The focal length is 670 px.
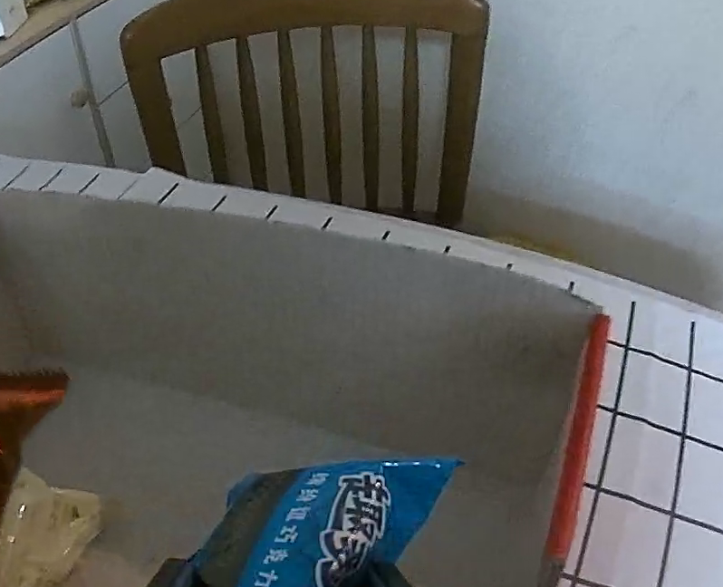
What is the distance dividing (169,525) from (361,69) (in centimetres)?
73.5

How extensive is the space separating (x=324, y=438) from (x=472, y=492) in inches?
2.79

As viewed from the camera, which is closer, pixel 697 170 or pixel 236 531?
pixel 236 531

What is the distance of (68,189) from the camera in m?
0.467

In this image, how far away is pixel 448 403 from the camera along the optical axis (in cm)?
26.5

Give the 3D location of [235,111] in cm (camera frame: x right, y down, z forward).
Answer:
(-16.2, -24.8, 87.5)

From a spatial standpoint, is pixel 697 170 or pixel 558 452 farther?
pixel 697 170

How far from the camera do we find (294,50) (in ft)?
2.816

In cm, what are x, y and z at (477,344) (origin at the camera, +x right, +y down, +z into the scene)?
(4.2, 1.8, 24.2)

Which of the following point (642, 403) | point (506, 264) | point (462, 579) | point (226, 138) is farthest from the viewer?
point (226, 138)

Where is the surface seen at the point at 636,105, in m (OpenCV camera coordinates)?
(0.414, -0.295, 0.935)

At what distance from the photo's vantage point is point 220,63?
32.63 inches

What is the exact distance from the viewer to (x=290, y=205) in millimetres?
442

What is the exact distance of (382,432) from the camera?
289 mm

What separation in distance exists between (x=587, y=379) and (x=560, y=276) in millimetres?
205

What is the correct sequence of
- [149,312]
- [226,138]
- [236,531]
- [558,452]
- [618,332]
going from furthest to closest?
[226,138] → [618,332] → [149,312] → [558,452] → [236,531]

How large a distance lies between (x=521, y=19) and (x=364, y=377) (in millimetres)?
812

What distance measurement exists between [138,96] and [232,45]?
137 millimetres

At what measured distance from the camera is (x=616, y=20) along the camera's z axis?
0.862 metres

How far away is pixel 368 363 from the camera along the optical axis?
267 millimetres

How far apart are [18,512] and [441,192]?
2.701 feet

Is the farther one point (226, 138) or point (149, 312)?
point (226, 138)

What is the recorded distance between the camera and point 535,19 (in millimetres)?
907
